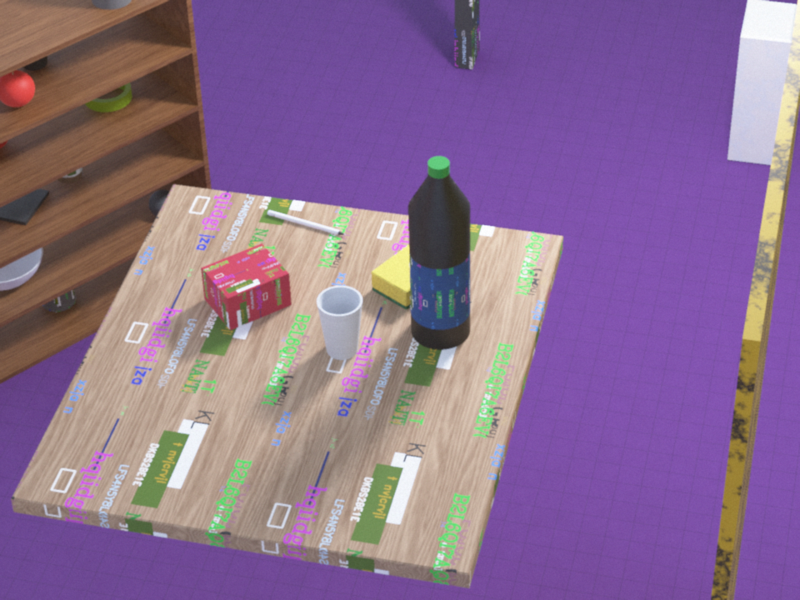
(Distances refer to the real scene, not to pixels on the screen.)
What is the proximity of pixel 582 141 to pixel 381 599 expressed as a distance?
4.704ft

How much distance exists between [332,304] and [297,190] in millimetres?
1640

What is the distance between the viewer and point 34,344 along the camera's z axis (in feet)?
13.711

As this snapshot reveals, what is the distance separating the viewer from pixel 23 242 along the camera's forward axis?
13.085 ft

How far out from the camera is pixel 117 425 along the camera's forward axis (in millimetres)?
2864

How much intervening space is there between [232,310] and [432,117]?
6.092 feet

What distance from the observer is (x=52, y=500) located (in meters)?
2.759

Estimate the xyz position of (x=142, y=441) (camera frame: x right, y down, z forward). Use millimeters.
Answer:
(-361, 198, 2840)

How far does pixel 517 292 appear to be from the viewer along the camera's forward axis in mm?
3058

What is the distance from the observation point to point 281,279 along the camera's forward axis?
3004mm

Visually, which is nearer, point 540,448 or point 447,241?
point 447,241

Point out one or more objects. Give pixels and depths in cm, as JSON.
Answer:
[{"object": "bottle", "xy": [439, 260], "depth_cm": 285.4}, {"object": "box", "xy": [246, 286], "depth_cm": 298.6}]

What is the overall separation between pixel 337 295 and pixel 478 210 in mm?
1588

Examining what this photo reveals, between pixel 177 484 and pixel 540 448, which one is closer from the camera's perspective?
pixel 177 484

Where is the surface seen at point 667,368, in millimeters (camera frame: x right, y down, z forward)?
(540, 139, 4099)

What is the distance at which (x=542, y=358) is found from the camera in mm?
4129

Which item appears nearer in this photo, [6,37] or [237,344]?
[237,344]

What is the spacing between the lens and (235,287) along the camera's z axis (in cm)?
298.4
